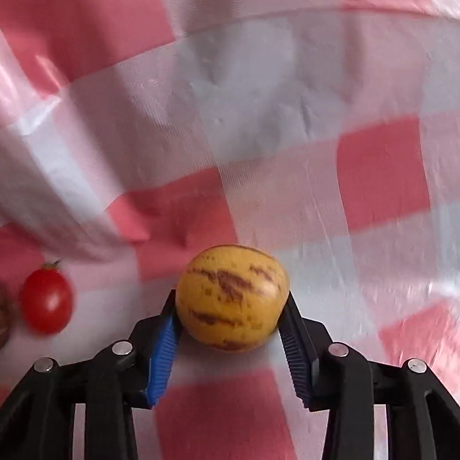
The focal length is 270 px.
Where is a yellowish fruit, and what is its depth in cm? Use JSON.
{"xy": [232, 293], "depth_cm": 9.2}
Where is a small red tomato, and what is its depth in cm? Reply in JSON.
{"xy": [47, 293], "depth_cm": 10.9}
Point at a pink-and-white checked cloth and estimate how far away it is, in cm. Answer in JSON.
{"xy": [115, 107], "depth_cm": 8.2}
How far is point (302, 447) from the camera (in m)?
0.084
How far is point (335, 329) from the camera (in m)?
0.119
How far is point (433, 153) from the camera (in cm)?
11.6
